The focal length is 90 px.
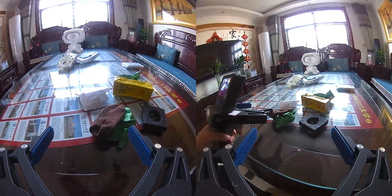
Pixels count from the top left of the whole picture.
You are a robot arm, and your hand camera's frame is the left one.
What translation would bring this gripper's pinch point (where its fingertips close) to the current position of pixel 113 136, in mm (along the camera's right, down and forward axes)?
(38, 28, 22)

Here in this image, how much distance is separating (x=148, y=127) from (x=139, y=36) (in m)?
2.233

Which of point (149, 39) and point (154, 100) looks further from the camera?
point (149, 39)

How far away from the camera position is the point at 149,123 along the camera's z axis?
17.1cm

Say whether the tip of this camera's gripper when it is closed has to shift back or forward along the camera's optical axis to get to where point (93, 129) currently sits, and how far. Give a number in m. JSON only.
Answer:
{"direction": "forward", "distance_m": 0.028}

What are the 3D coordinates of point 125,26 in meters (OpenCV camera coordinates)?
(0.750, -1.804, 1.776)

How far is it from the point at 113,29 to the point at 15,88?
2.244 metres

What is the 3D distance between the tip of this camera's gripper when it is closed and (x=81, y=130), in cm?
6.8

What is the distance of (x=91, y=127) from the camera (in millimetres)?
160

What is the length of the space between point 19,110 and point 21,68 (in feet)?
6.632

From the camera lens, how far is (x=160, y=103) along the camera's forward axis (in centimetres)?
25.4

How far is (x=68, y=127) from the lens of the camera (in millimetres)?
189

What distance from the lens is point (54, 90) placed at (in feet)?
1.029

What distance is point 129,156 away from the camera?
5.38 inches

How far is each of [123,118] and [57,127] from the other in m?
0.144

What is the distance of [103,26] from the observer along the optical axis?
168.5 centimetres

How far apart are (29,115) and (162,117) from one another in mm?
353

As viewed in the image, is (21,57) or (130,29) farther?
(130,29)

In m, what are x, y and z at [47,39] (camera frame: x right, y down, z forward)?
(-1.142, -1.402, 1.623)

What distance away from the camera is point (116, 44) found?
187.3 cm

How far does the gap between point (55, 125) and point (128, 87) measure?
0.713 ft

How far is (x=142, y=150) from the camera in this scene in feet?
0.235

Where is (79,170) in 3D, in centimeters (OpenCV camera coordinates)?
(-2.9, 12.0, 11.7)

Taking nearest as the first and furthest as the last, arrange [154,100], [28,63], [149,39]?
1. [154,100]
2. [28,63]
3. [149,39]

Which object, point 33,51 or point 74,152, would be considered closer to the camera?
point 74,152

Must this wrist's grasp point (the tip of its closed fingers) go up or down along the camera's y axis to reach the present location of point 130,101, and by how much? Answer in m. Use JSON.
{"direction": "up", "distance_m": 0.029}

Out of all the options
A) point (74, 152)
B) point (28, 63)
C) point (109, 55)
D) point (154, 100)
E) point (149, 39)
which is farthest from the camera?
point (149, 39)
